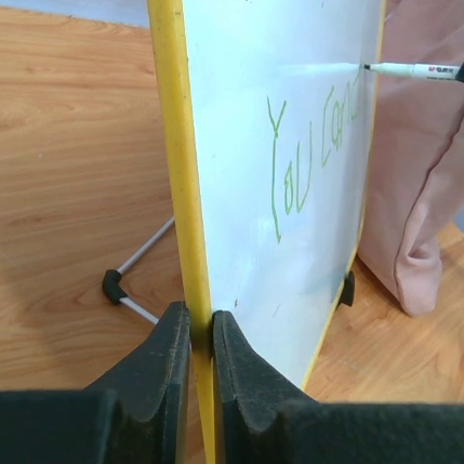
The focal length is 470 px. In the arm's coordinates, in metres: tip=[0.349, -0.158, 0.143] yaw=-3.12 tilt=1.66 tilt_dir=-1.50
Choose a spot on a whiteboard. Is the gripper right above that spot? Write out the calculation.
Whiteboard: at (277, 49)
Where the gripper would land: (201, 318)
Error right in the picture ~ -0.005 m, ignoring height (the point only appears right of the landing spot because of the viewpoint)
Error up in the picture ~ 0.068 m
Picture right, in the arm's axes = (cos(yaw), sin(yaw)) = (cos(-3.12), sin(-3.12)) = (-1.000, -0.022)
Picture up, in the arm's axes = (-sin(yaw), cos(yaw)) = (0.022, -1.000)
Move = error right * picture right + error up * picture up = -0.005 * (-1.000, -0.022) + 0.068 * (0.022, -1.000) = (0.006, -0.068) m
Target = tip + move = (0.349, -0.158) + (0.006, -0.068) = (0.355, -0.226) m
Length of the move = sqrt(0.006**2 + (-0.068)**2) = 0.068 m
Lined up (within 0.02 m)? 0.068 >= 0.02, so no
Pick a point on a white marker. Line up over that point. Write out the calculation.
White marker: at (436, 71)
Where the gripper would land: (201, 318)
Error right in the picture ~ 0.139 m
Error up in the picture ~ 0.217 m
Picture right, in the arm's axes = (cos(yaw), sin(yaw)) = (cos(-3.12), sin(-3.12)) = (-1.000, -0.022)
Picture up, in the arm's axes = (-sin(yaw), cos(yaw)) = (0.022, -1.000)
Move = error right * picture right + error up * picture up = 0.139 * (-1.000, -0.022) + 0.217 * (0.022, -1.000) = (-0.134, -0.220) m
Target = tip + move = (0.349, -0.158) + (-0.134, -0.220) = (0.215, -0.378) m
Length of the move = sqrt((-0.134)**2 + (-0.220)**2) = 0.258 m
Lined up before moving (within 0.02 m)? 0.258 >= 0.02, so no
